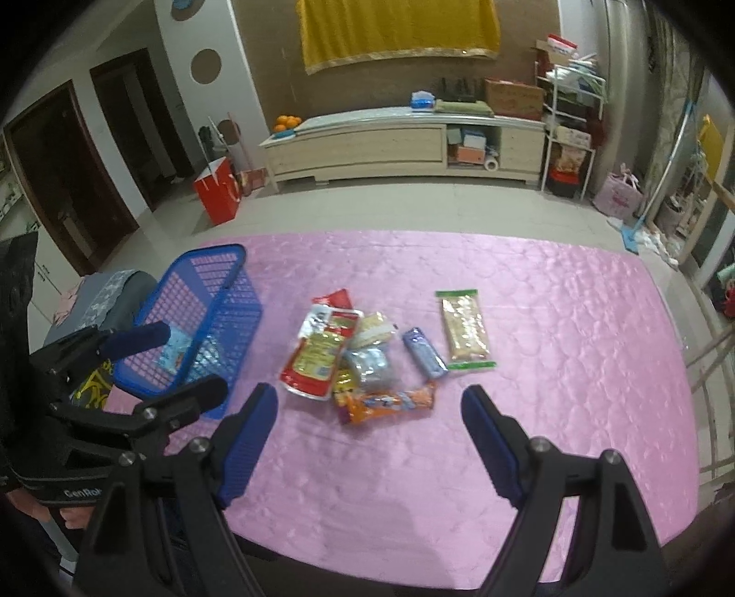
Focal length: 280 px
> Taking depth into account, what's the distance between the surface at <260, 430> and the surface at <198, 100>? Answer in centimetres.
251 cm
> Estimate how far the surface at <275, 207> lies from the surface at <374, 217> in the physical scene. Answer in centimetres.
69 cm
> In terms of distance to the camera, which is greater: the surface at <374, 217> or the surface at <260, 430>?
the surface at <374, 217>
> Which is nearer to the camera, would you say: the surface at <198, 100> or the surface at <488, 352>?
the surface at <488, 352>
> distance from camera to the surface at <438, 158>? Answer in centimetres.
142 cm
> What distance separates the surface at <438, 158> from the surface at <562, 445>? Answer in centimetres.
157 cm
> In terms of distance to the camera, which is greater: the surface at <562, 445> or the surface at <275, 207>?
the surface at <275, 207>
